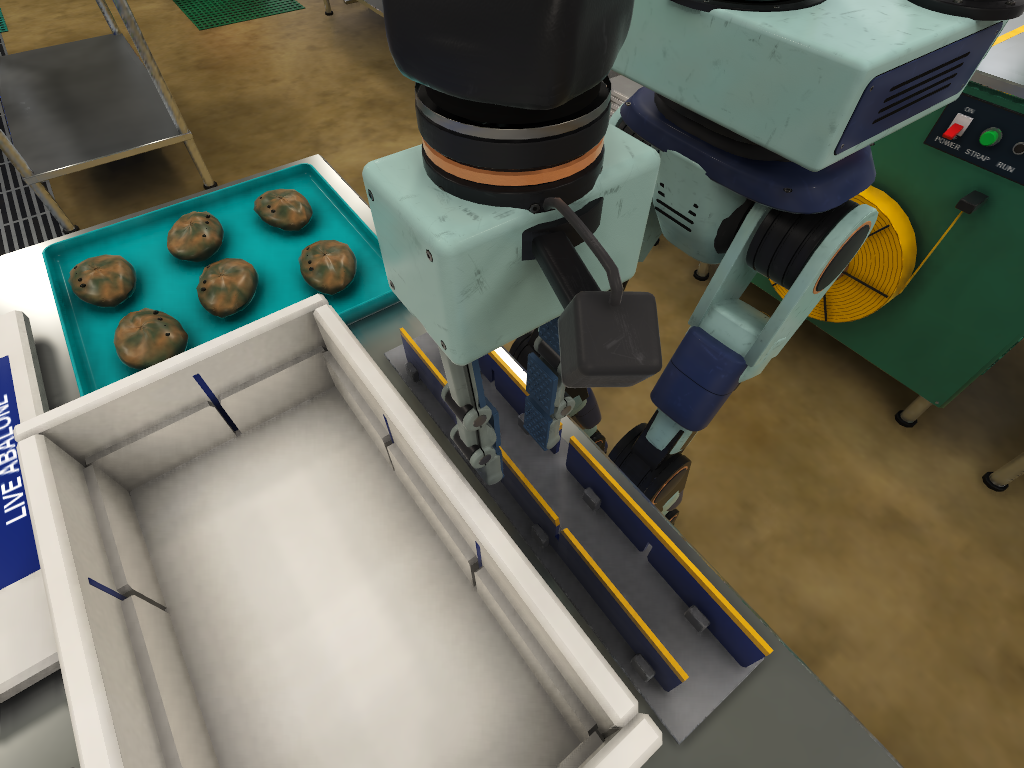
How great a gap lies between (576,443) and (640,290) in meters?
1.466

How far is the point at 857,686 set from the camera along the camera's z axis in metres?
1.037

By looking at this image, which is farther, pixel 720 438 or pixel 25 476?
pixel 720 438

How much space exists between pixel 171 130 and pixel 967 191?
2396 millimetres

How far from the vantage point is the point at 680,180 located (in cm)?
60.5

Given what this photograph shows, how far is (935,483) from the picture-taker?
51.51 inches

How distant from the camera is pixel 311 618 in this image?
1.068ft

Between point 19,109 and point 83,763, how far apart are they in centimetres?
279.4

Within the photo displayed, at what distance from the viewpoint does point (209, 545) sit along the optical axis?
35.4cm

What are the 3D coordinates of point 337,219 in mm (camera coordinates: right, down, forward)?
(-198, -186, 600)

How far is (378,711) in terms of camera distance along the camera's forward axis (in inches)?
11.63

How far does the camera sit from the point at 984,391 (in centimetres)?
148.5

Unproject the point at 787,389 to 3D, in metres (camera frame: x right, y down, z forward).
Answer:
(0.775, 0.015, 1.489)

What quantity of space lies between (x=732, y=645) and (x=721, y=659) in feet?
0.044

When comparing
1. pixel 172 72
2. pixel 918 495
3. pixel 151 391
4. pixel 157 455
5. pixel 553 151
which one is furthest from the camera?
pixel 172 72

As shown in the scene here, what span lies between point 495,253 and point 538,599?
170 millimetres

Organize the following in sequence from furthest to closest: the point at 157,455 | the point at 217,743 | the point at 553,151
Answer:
the point at 157,455, the point at 217,743, the point at 553,151

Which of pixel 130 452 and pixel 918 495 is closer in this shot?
pixel 130 452

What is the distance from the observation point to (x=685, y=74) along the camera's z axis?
1.533 feet

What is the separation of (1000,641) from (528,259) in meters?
1.463

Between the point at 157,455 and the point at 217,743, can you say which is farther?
the point at 157,455

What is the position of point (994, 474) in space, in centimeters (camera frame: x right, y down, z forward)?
(117.5, 22.0, 128.8)

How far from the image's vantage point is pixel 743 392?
1482 mm
